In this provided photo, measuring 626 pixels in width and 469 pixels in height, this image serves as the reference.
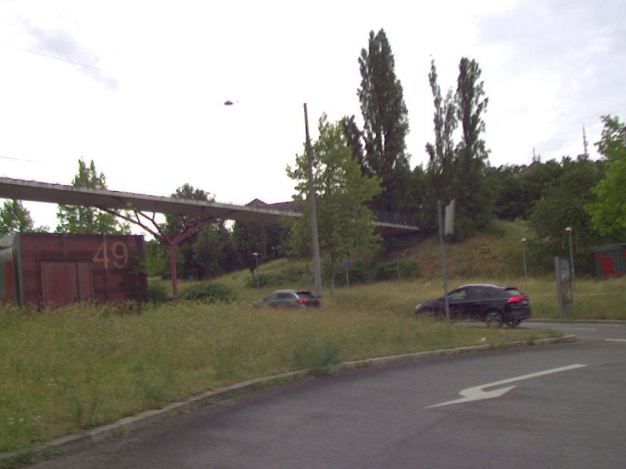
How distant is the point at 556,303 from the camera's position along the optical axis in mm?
21161

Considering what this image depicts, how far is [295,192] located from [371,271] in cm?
2507

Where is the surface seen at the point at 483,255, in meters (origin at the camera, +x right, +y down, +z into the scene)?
(16.02, 1.96, 60.37)

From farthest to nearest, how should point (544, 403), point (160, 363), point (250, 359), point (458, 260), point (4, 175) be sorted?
point (458, 260) → point (4, 175) → point (250, 359) → point (160, 363) → point (544, 403)

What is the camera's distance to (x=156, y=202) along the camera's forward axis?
44.0 metres

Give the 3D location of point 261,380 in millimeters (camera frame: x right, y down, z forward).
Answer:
(-796, 2196, 9763)

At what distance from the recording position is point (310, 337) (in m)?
13.8

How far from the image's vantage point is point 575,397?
8.06 metres

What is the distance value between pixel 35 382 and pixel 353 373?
205 inches

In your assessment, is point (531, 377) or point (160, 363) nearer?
point (531, 377)

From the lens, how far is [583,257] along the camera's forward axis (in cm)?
5267

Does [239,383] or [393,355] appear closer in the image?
[239,383]

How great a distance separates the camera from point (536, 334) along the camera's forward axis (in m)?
15.7

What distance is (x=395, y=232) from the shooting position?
65.2m

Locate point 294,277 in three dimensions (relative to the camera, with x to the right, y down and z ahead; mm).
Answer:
(-2043, 4481, 68042)

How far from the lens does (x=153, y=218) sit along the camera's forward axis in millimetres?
44699

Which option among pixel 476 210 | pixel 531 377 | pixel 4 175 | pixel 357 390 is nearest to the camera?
pixel 357 390

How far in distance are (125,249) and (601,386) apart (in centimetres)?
1713

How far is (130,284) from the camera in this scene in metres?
22.2

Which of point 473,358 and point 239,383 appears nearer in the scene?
point 239,383

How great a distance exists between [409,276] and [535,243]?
12.0 metres

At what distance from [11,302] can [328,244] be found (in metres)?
21.5

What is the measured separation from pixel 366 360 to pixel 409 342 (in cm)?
298
